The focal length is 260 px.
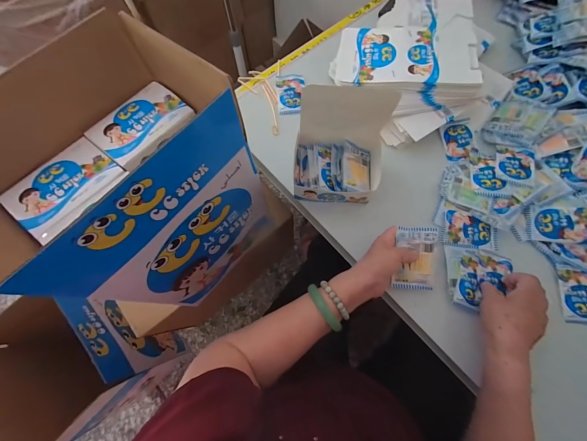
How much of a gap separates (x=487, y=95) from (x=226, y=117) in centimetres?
57.0

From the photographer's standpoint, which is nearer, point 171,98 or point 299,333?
point 299,333

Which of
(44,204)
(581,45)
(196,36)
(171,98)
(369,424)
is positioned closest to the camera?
(369,424)

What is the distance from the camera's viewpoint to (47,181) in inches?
14.88

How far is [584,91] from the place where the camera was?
0.54m

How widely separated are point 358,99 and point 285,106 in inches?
8.69

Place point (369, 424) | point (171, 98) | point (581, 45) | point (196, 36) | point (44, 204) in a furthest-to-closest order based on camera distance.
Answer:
point (196, 36), point (581, 45), point (171, 98), point (44, 204), point (369, 424)

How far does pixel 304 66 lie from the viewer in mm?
607

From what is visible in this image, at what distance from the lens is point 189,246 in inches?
17.48

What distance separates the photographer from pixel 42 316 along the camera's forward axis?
767mm

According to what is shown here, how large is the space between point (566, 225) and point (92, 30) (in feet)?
2.65

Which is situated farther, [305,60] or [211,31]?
[211,31]

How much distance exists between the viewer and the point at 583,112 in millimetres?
518

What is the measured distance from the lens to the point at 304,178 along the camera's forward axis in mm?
487

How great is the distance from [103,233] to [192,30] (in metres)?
0.93

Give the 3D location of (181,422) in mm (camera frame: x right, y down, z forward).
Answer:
(-91, 165, 212)

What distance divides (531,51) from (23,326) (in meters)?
1.45

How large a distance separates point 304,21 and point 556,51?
2.658 feet

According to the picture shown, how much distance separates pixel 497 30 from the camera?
663mm

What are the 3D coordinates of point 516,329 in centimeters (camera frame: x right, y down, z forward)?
(30.8, 15.0, 35.9)

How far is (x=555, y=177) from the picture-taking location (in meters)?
0.48

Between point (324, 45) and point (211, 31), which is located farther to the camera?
point (211, 31)

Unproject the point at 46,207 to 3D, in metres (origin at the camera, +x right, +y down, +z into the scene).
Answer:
(-0.345, -0.018, 0.363)
